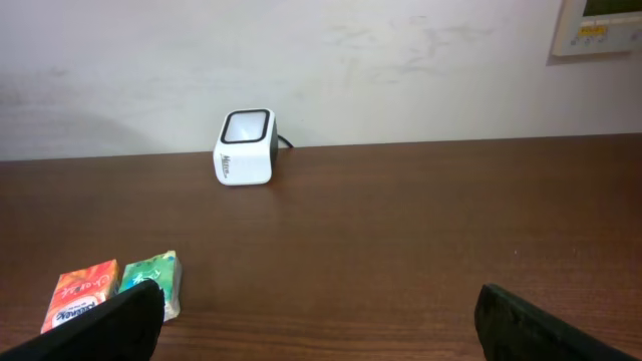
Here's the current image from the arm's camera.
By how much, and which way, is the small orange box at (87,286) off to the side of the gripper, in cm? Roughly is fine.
Roughly 23 centimeters to the left.
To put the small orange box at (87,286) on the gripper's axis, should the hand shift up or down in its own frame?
Go down.
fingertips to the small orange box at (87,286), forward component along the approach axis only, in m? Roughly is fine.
Approximately 0.17 meters.
